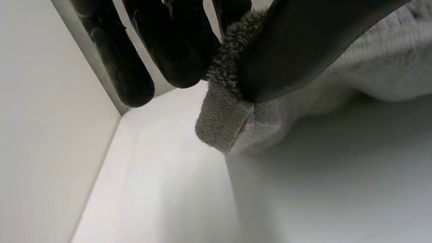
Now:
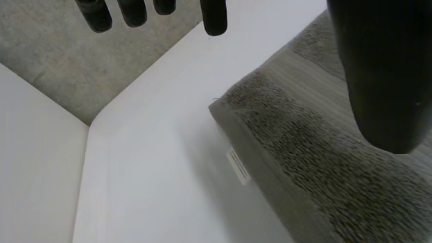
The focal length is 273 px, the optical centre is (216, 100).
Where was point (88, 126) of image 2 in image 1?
[121, 115]
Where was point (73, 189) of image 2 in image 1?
[99, 158]
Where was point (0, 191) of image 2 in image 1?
[55, 137]
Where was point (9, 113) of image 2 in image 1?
[72, 82]
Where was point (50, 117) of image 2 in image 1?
[97, 97]
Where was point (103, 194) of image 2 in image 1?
[124, 168]
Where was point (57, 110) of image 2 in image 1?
[103, 93]
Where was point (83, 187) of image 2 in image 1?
[107, 159]
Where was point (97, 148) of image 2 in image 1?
[125, 133]
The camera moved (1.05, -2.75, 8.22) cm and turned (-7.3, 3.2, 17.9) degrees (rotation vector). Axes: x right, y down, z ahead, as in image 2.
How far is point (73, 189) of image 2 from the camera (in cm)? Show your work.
Same point in image 1: (99, 158)
Lens distortion: small
Corrected for the turn = (99, 158) rotated by (7.3, -3.2, -17.9) degrees = (102, 159)
Disparity in y = 159 - 189 = -30 px
Pixels from centre = 159 - 100 = 59 px
Depth = (focal length * move down - pixels from centre * move ahead) / disparity = (273 * (-2.75) - 59 * 8.22) / (-30) = (-750.75 - 484.98) / (-30) = -1235.73 / (-30) = 41.2 cm
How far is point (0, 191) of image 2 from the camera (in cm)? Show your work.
Same point in image 1: (55, 137)
Lens distortion: small
Corrected for the turn = (55, 137) rotated by (7.3, -3.2, -17.9) degrees = (52, 154)
Disparity in x = 52 - 0 = 52 px
Pixels from centre = 52 - 216 = -164 px
Depth = (focal length * move right - pixels from centre * move ahead) / disparity = (273 * 1.05 - (-164) * 8.22) / 52 = (286.65 - (-1348.08)) / 52 = 1634.73 / 52 = 31.4 cm
